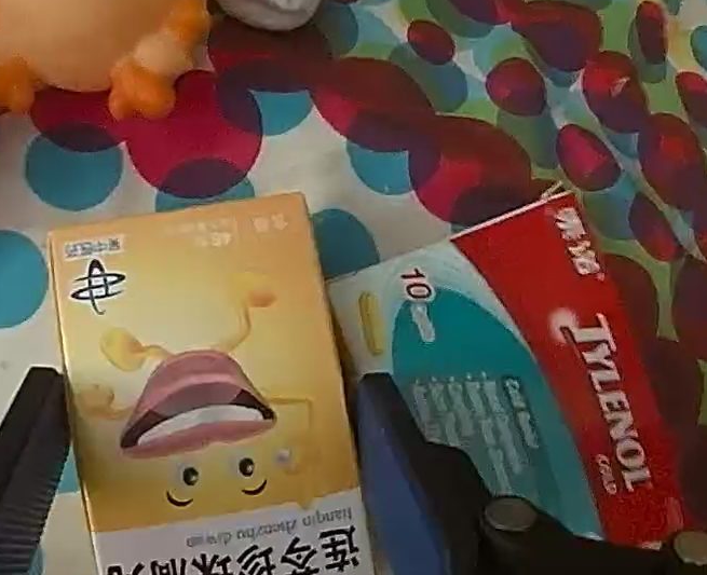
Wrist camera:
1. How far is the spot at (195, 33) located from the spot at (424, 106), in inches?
2.7 inches
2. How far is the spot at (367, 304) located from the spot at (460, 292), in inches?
0.9 inches
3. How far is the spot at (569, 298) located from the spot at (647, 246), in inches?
2.0 inches
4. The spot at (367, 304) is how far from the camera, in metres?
0.141 metres
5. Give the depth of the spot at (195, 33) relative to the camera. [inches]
5.4 inches
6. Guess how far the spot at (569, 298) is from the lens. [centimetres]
15.4 centimetres
